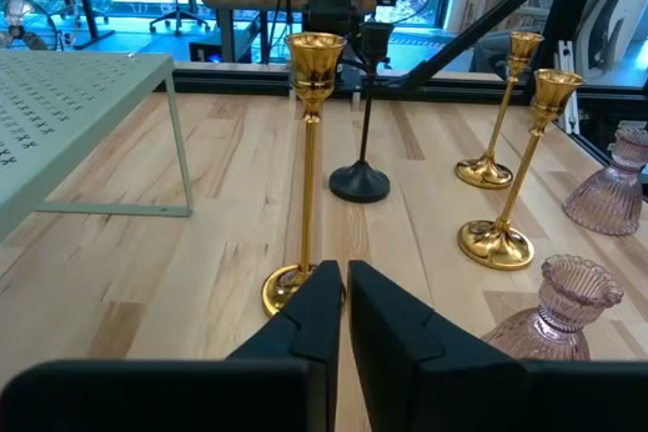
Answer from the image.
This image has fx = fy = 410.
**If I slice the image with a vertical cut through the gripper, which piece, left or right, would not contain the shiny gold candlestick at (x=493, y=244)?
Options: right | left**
left

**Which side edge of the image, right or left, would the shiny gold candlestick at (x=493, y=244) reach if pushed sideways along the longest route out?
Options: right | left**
left

